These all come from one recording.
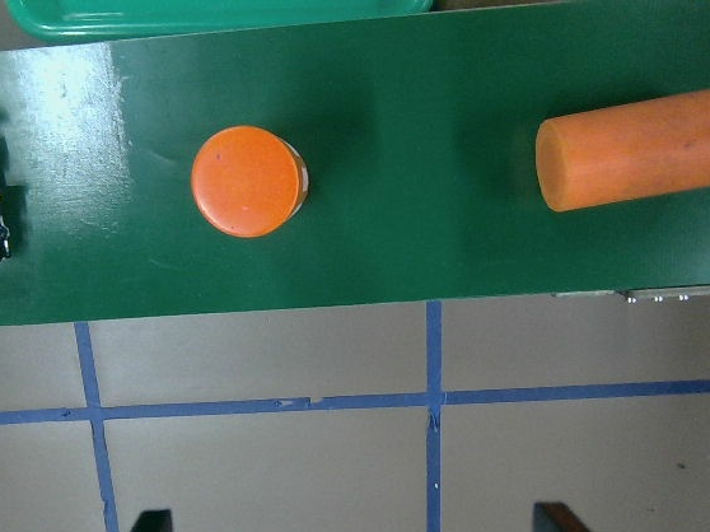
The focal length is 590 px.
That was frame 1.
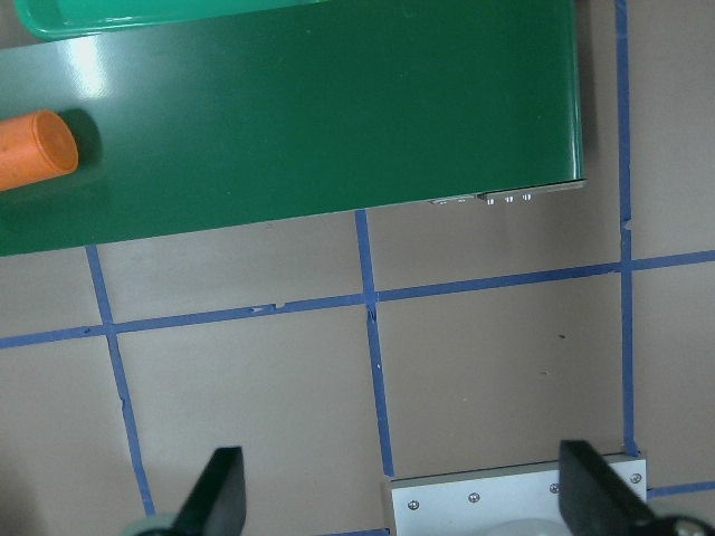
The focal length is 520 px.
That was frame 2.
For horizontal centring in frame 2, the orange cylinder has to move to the right.
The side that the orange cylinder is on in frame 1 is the right.
